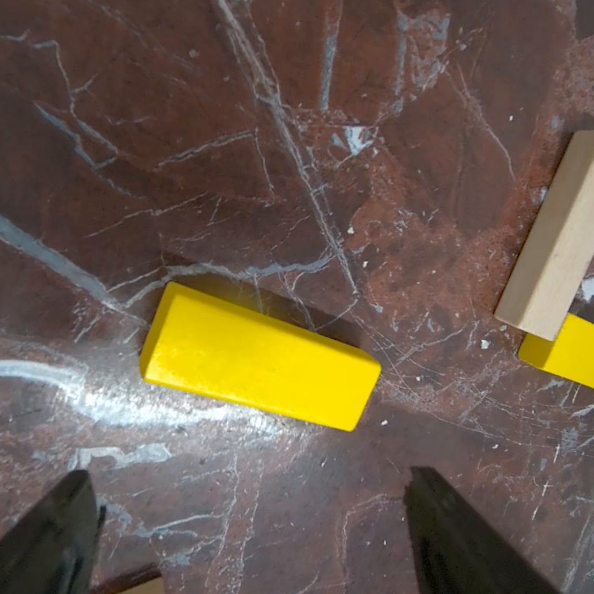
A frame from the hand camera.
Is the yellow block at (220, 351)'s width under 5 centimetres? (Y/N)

Y.

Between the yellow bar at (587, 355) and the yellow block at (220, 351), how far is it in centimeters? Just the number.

20.0

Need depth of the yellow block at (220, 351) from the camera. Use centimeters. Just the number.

13.2

